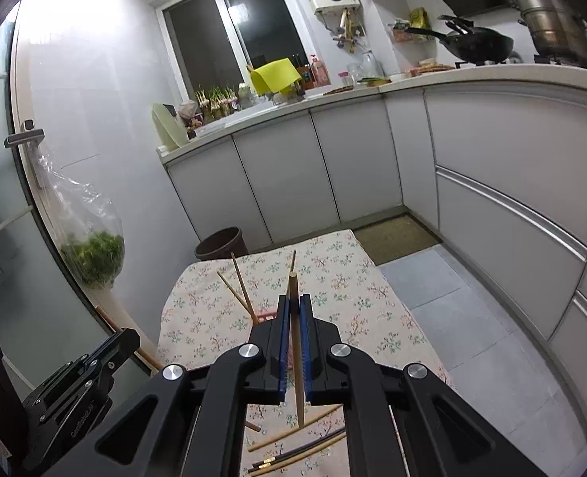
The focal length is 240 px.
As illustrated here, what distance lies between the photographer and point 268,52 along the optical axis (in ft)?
4.75

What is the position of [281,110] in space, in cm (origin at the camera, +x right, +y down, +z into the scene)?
(-5.7, -61.2, 105.5)

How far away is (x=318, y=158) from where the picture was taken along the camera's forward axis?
118.6 centimetres

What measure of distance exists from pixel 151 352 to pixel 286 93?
5.016 feet

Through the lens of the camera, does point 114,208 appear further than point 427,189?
No

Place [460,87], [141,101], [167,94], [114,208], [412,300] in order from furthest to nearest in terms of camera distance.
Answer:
[167,94], [141,101], [412,300], [460,87], [114,208]

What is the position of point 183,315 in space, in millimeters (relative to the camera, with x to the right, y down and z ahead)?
(-321, 223, 637)

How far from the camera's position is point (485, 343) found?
54.7cm

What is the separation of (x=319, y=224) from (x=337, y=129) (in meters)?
0.52

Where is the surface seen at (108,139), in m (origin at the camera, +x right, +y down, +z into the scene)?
(-0.723, -0.393, 0.693)

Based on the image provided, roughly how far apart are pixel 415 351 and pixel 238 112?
1.71 meters

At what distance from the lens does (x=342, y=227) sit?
138.1 cm

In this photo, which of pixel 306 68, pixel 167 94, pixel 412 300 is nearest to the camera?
pixel 412 300

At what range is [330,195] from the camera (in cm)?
128.4

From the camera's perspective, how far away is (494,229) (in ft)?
1.94

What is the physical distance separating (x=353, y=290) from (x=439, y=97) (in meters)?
0.72

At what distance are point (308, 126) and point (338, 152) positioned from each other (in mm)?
201

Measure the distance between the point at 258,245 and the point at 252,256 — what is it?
0.56 metres

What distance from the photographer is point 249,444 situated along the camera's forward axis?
292mm

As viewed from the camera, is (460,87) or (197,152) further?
(197,152)

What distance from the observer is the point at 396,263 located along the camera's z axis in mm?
1051

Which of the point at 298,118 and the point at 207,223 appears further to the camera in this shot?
the point at 207,223

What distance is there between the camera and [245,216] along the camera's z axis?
1.30 meters
